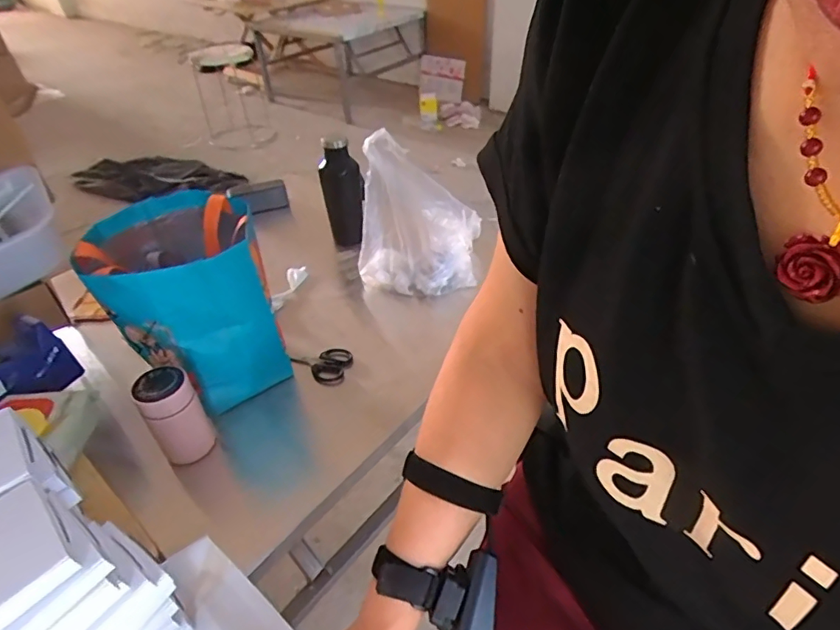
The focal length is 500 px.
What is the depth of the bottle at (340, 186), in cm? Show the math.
Edges: (330, 136), (357, 247)
True span ≈ 22.9 cm
Span in the image = √((357 − 330)² + (247 − 136)²) = 114 px
Distance from the camera = focal length × true span / span in the image = 500 × 22.9 / 114 = 100.4 cm
